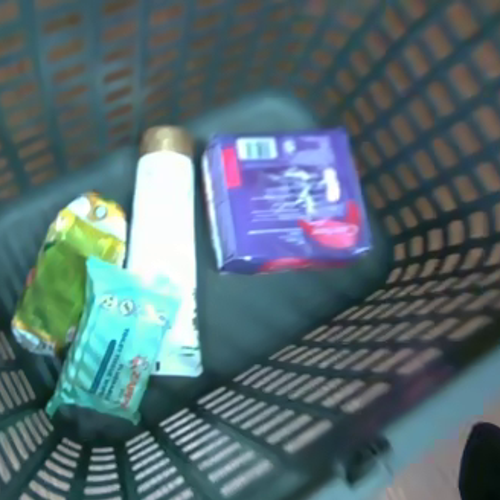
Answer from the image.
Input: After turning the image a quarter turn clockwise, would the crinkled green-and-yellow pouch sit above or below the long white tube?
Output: Above
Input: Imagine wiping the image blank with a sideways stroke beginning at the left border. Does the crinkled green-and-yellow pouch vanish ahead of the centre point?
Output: Yes
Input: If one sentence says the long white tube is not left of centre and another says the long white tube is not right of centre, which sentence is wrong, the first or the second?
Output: The first
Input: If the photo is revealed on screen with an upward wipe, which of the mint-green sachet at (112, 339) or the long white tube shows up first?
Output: The mint-green sachet
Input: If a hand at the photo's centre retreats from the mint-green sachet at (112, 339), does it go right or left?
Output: Right
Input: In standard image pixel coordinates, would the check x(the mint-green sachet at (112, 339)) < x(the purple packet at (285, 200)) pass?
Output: Yes
